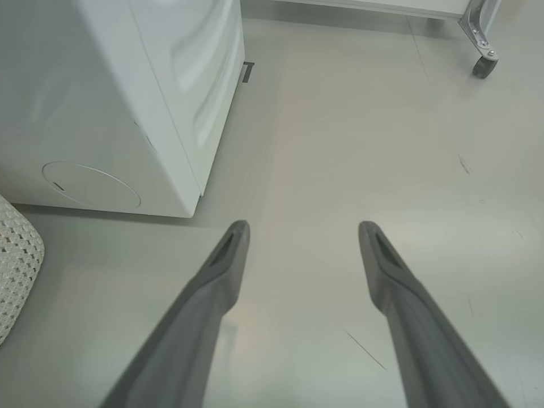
front-most of the spot at pixel (176, 107), the washing machine at pixel (101, 102) - The washing machine at pixel (101, 102)
front-most of the spot at pixel (462, 65), the spot at pixel (126, 98) - The spot at pixel (126, 98)
front-most of the spot at pixel (292, 136), the spot at pixel (406, 90) - The spot at pixel (292, 136)
